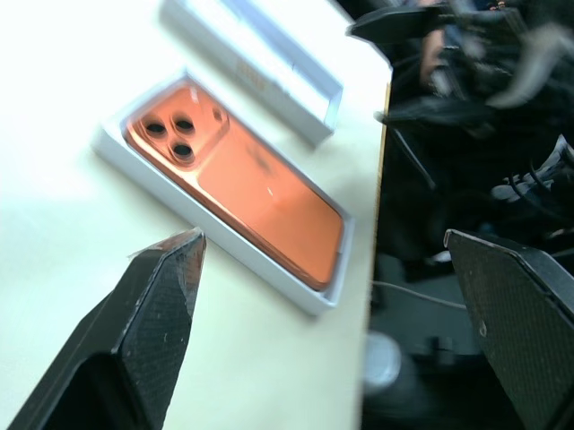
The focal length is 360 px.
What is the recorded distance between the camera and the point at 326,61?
1.423 feet

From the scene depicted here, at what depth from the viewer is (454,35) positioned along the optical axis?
24.3 centimetres

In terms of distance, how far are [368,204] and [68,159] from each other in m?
0.247

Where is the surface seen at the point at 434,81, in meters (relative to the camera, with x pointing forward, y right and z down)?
(0.256, 0.108, -0.099)

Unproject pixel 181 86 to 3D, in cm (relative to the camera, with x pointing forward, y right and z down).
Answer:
(24.5, -7.3, -9.1)

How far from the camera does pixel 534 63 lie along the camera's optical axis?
21.9 cm

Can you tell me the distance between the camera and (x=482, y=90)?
23.6cm

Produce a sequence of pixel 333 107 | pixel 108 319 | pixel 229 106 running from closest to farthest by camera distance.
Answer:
pixel 108 319 → pixel 229 106 → pixel 333 107

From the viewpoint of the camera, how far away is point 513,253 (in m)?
0.073

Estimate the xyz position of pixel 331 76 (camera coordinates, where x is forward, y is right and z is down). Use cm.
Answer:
(39.3, 5.0, -15.7)

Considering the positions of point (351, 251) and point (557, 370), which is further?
point (351, 251)

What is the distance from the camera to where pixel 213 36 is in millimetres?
301

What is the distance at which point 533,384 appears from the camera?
66 millimetres

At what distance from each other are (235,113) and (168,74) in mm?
53

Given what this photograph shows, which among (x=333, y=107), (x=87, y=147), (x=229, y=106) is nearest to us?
(x=87, y=147)

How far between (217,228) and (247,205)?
2.5 cm

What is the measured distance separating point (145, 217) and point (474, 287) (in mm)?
159

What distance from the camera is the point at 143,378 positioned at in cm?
6.1

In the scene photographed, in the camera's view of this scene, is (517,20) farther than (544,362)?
Yes

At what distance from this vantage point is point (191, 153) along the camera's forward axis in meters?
0.212

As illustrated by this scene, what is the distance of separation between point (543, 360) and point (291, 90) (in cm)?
32.5

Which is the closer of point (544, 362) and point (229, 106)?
point (544, 362)

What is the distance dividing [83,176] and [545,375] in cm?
19.5
